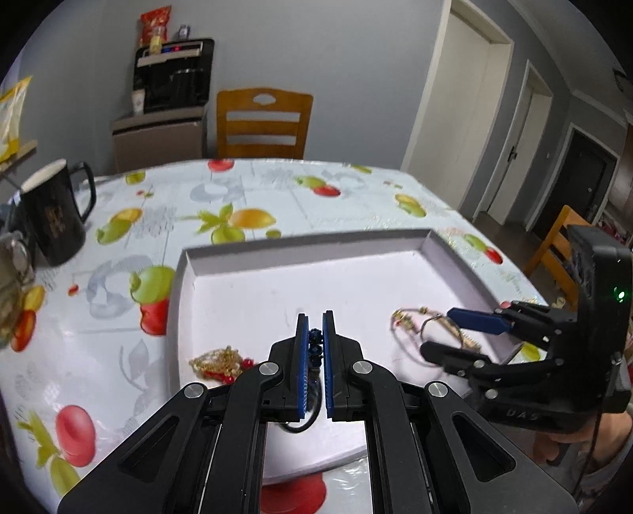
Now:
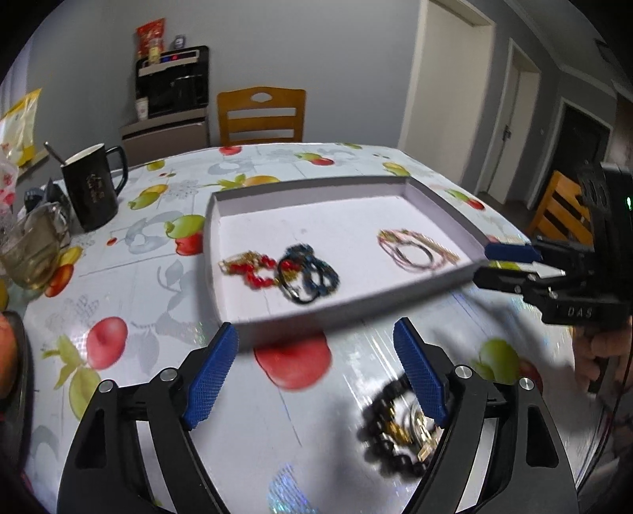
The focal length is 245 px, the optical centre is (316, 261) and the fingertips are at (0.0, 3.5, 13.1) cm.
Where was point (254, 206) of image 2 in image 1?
[238, 265]
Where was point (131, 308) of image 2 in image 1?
[95, 400]
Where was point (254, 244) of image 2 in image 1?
[235, 328]
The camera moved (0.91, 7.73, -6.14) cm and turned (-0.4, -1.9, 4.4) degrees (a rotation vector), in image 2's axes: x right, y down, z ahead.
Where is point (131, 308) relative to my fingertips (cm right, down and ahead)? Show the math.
Match in image 1: (95, 400)
Lens distortion: too large to triangulate
Depth ~ 17.2 cm
Right of the camera ~ -16.8 cm
Down from the camera ~ 4.3 cm
Offset = (right, down, depth) - fingertips = (-16.8, 4.3, 17.2) - (0.0, 3.5, 13.1) = (-16.8, 0.8, 4.1) cm
Between the fingers? no
